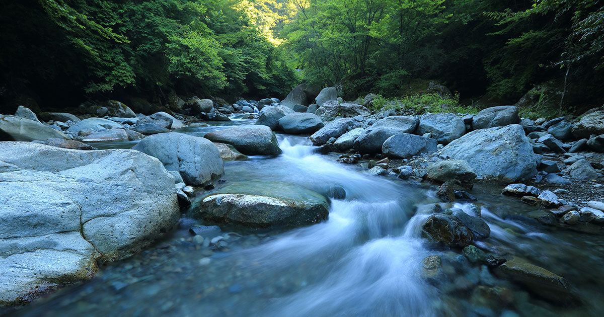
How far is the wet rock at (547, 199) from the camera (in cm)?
333.6
